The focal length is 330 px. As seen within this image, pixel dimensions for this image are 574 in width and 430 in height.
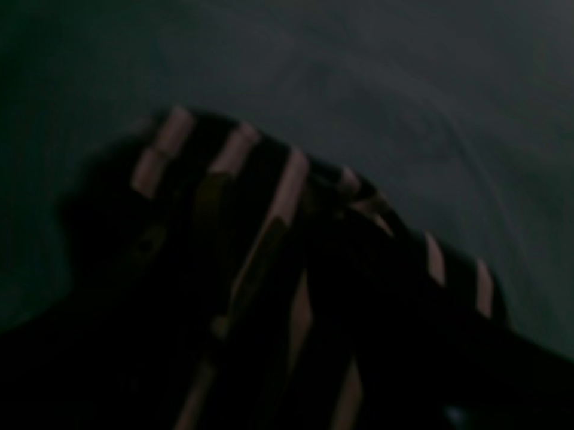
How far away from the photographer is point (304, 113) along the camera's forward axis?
0.229 metres

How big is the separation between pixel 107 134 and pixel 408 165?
0.678ft

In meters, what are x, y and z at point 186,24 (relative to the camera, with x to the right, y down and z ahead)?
(-0.076, -0.144, 0.243)

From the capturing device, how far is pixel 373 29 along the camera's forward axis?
0.250m

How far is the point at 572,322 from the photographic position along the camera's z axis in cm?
20.4

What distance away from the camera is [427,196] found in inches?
8.60

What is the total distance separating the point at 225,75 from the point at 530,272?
0.238m

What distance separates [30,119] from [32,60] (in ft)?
0.163

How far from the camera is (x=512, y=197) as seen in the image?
0.729 feet

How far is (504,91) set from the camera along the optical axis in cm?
24.1

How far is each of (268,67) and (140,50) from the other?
0.097 m

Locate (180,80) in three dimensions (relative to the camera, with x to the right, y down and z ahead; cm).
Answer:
(-7.7, -9.7, 23.2)

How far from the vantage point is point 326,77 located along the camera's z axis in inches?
9.35

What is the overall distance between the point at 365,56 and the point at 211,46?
0.372ft

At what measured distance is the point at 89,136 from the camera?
0.219 m

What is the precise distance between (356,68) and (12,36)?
0.263m

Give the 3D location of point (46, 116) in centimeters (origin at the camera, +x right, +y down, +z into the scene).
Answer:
(-17.2, -7.0, 22.2)
